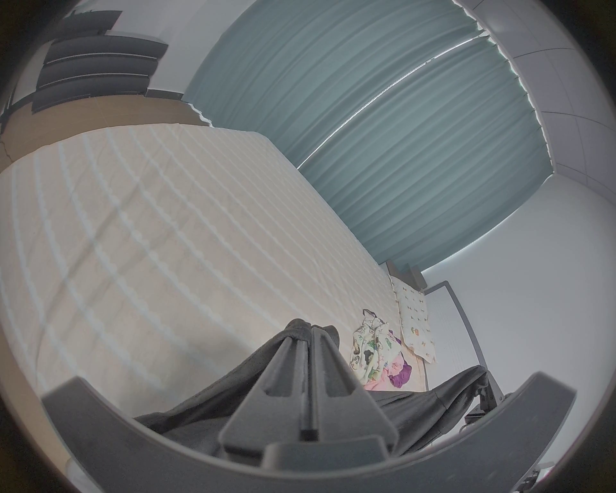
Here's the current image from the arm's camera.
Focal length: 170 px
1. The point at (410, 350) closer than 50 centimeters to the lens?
No
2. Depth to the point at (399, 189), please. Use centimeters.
The depth is 131.3 centimeters.
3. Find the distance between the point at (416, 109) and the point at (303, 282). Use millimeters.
Straight line: 1553 millimeters.
